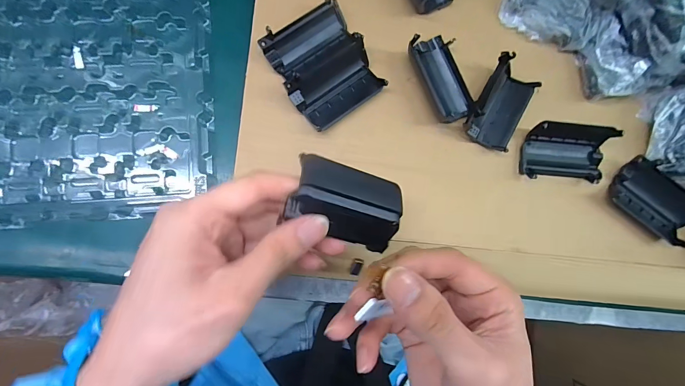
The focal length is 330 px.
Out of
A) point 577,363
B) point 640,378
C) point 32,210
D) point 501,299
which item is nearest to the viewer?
point 501,299

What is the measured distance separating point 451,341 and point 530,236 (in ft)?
0.595

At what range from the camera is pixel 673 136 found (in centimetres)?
27.4

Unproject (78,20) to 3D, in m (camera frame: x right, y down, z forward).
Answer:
(-0.215, -0.140, 0.267)

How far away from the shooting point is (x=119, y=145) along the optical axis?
26.4 centimetres

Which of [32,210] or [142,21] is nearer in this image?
[32,210]

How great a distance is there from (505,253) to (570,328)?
211mm

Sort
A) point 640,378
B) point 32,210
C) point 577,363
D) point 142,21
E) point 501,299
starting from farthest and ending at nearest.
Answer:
point 577,363, point 640,378, point 142,21, point 32,210, point 501,299

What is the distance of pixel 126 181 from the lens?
0.261m

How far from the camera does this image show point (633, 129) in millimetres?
297

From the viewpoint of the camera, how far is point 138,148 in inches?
10.45

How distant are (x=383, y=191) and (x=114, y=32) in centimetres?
25.7

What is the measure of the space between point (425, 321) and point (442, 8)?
266 millimetres

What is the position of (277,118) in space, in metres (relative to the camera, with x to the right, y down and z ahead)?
(-0.054, -0.061, 0.269)

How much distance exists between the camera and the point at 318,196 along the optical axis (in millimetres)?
183

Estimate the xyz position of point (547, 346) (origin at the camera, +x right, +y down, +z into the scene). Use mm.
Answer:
(266, 198, 425)

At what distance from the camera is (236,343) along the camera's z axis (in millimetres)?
350

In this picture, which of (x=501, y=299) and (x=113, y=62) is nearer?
(x=501, y=299)

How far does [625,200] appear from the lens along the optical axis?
0.953 feet

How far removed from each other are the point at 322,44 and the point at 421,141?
4.61 inches

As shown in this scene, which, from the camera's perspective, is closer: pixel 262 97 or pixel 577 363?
pixel 262 97

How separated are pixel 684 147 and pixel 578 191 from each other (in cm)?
8.5

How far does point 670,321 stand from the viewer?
289 millimetres
